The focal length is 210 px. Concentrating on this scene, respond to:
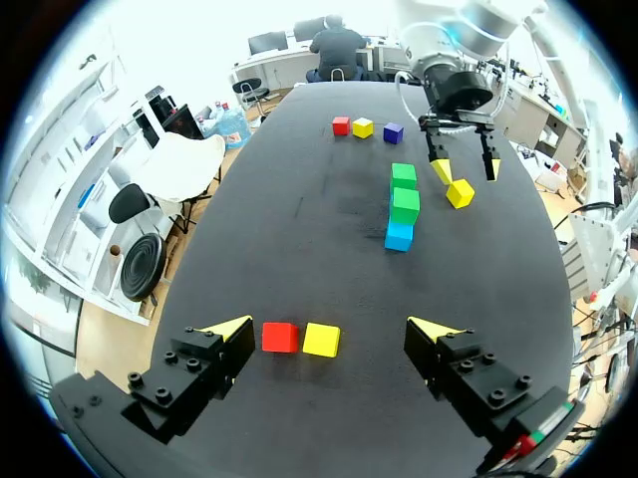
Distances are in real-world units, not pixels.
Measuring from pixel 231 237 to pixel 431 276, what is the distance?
0.288 metres

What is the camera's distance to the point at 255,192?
1.119ft

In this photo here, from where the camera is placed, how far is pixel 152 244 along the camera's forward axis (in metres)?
0.670

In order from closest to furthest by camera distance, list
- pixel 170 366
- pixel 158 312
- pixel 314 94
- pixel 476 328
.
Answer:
pixel 170 366
pixel 476 328
pixel 314 94
pixel 158 312

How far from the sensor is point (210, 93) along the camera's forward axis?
64.88 inches

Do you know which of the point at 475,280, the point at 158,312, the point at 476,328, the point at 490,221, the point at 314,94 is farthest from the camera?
the point at 158,312

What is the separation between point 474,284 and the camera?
22.1cm

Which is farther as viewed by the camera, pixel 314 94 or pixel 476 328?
pixel 314 94

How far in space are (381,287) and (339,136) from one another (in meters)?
0.319

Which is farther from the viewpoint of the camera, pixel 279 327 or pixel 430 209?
pixel 430 209

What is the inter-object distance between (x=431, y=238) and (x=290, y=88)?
3.486 m

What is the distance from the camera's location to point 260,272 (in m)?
0.265

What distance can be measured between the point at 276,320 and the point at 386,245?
0.162 m

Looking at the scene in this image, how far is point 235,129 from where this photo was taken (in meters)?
1.662

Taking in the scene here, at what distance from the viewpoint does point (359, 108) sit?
46.6 centimetres

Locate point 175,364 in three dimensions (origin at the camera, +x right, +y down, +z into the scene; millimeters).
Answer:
(-55, 44, 51)

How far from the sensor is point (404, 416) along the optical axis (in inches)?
6.19

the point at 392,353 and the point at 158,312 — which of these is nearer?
the point at 392,353

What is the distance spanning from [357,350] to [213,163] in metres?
1.249

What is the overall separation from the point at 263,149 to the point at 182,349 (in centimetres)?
43.5

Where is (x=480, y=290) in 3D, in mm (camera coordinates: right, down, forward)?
(196, 60, 214)

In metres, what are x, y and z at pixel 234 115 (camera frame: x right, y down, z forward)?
(-0.881, -1.207, 1.553)

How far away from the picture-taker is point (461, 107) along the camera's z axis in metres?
0.209
